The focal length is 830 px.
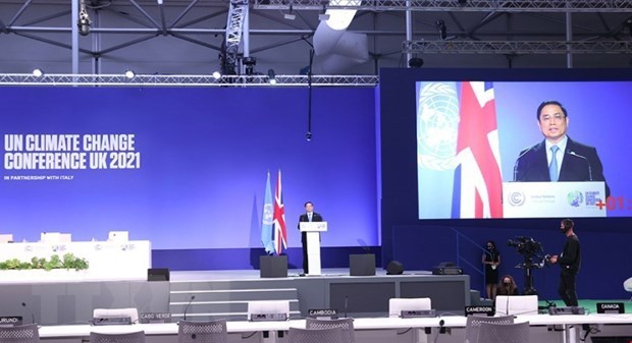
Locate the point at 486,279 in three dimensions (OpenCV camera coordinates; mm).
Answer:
(3077, 1947, 14977)

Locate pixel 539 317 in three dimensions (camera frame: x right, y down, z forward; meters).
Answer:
(2.14, 1.40, 7.95)

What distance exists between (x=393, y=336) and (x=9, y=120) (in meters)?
10.5

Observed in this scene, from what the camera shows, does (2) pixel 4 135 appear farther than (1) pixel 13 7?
No

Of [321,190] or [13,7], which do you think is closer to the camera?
[321,190]

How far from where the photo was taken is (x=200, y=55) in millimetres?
22250

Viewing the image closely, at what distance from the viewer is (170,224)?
1597 centimetres

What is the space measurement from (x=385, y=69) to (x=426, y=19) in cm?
728

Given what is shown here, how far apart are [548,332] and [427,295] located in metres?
4.67

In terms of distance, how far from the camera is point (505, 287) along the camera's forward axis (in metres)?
13.1

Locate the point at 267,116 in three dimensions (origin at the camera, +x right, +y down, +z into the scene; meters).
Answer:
(-0.96, -1.09, 16.41)

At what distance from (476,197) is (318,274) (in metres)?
3.87

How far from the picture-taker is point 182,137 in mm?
16219

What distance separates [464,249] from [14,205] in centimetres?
849

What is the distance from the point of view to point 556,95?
16.0 m

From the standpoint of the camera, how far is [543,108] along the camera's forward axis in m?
15.9

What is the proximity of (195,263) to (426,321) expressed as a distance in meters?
8.97

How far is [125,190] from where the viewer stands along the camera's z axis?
15945 mm

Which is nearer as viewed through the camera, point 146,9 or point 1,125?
point 1,125

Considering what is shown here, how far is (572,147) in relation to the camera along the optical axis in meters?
15.8

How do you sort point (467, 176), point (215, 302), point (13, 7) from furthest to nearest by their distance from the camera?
point (13, 7) > point (467, 176) > point (215, 302)

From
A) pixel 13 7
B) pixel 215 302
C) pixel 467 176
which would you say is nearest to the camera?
pixel 215 302

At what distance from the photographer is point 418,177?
1562 centimetres
